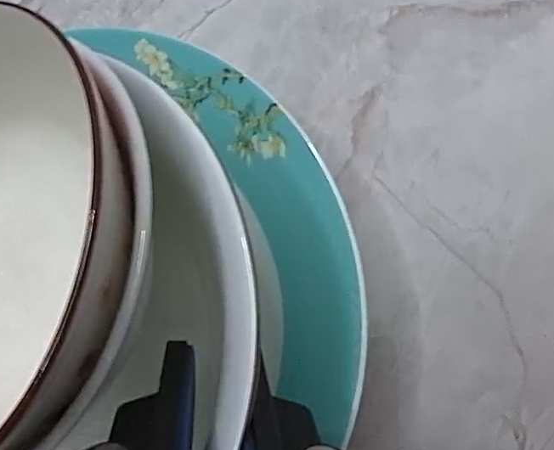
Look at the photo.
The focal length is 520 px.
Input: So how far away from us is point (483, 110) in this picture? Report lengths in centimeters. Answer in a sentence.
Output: Point (483, 110) lies at roughly 19.9 centimetres from the camera.
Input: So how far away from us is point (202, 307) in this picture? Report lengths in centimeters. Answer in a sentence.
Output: Point (202, 307) lies at roughly 11.2 centimetres from the camera.
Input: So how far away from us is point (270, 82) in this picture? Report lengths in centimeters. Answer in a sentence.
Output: Point (270, 82) lies at roughly 21.2 centimetres from the camera.
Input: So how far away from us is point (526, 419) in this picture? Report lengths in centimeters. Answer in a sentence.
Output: Point (526, 419) lies at roughly 16.4 centimetres from the camera.
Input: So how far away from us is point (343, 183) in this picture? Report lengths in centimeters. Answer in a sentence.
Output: Point (343, 183) lies at roughly 19.6 centimetres from the camera.
